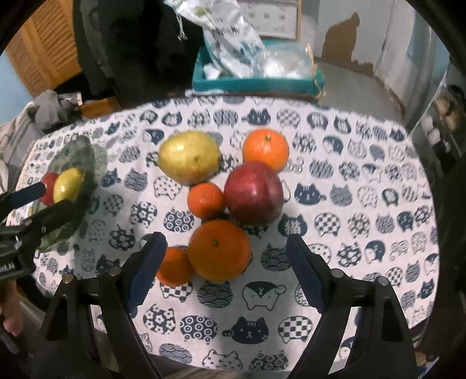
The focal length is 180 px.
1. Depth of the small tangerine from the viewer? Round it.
20 centimeters.
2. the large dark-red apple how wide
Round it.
6 centimeters.
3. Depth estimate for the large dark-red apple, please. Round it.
17 centimeters.
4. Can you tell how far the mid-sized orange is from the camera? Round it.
21 centimeters.
